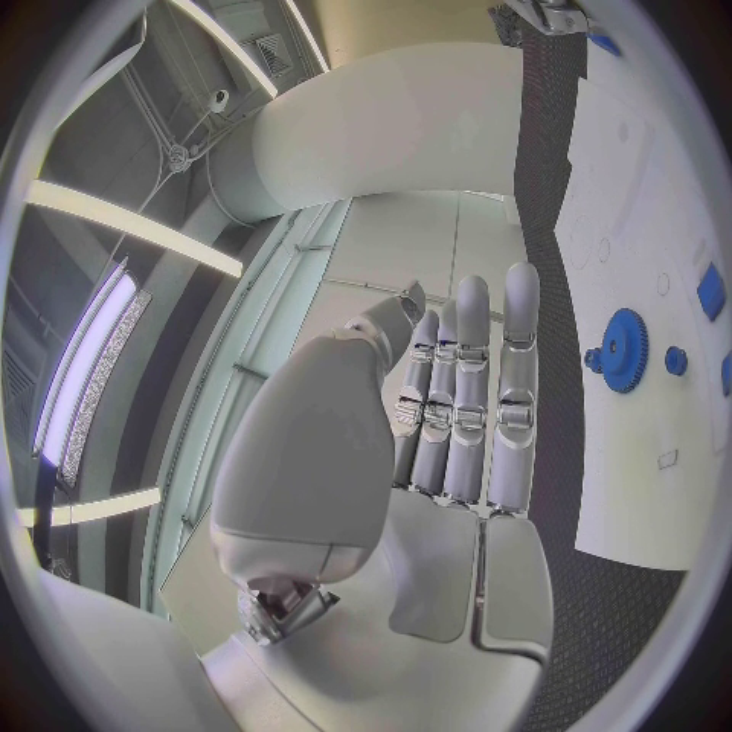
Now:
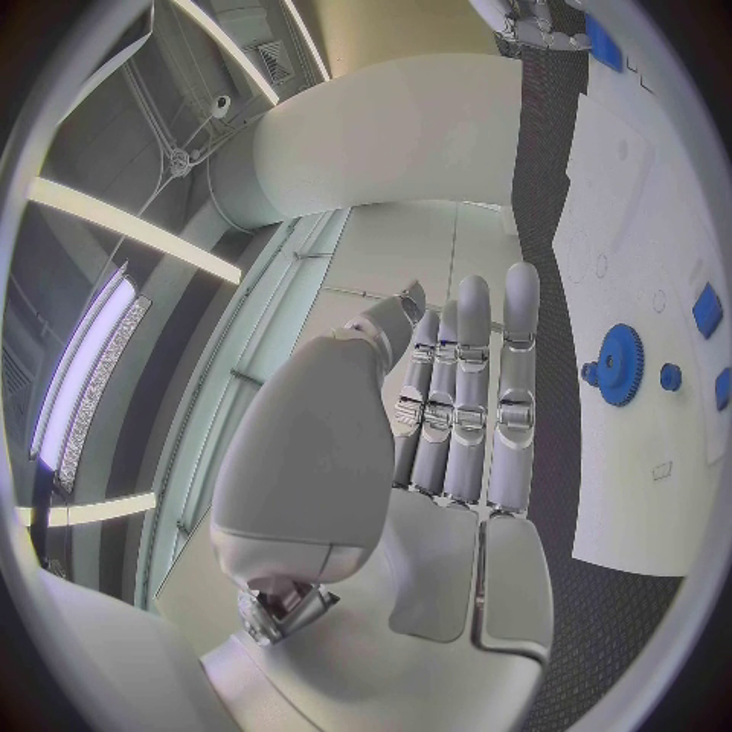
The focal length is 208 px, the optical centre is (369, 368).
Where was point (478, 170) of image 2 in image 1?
[479, 159]
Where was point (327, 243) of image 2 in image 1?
[328, 235]
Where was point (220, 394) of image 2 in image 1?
[223, 388]
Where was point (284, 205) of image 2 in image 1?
[284, 197]
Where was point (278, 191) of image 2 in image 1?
[278, 184]
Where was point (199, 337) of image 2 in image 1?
[201, 332]
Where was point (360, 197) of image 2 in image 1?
[361, 188]
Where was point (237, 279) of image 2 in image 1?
[238, 273]
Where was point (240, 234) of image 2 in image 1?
[241, 227]
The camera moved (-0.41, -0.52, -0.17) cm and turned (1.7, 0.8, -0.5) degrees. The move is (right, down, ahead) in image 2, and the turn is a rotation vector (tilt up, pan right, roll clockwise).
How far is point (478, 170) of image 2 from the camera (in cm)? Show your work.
In image 1: (479, 159)
Lens distortion: too large to triangulate
Depth: about 81.7 cm
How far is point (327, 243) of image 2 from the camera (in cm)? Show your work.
In image 1: (328, 235)
Lens distortion: too large to triangulate
Depth: about 201.0 cm
